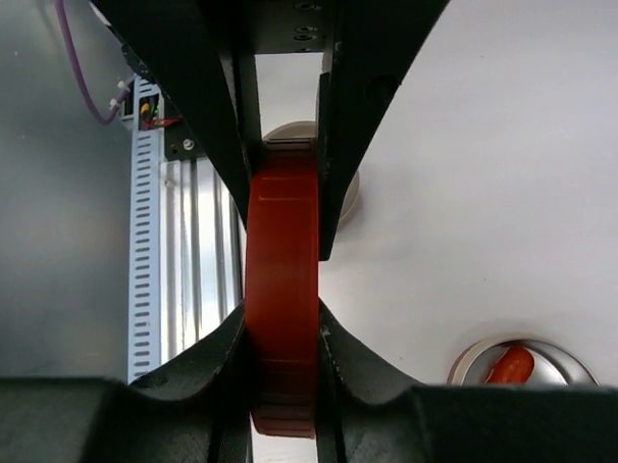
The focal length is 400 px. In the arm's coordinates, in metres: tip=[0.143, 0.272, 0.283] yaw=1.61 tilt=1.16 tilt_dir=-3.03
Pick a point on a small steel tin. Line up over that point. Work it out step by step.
Small steel tin: pixel (558, 366)
Going straight down, the gripper lands at: (281, 302)
Offset right in the image ≈ 0.202 m
Offset up in the image ≈ -0.024 m
Image right, in the arm's axes = (cos(yaw), sin(yaw)) = (cos(1.61), sin(1.61)) = (-0.039, 0.999)
Image up, in the arm's axes = (-sin(yaw), cos(yaw)) = (-0.999, -0.039)
Move = offset right * image right + offset up * image up = 0.202 * (-0.039, 0.999) + (-0.024) * (-0.999, -0.039) = (0.016, 0.203) m
Goal = tip + move = (0.143, 0.272) + (0.016, 0.203) = (0.159, 0.475) m
Length of the move = sqrt(0.016^2 + 0.203^2) = 0.204 m
Lined up already (within 0.02 m)? 0.204 >= 0.02, so no
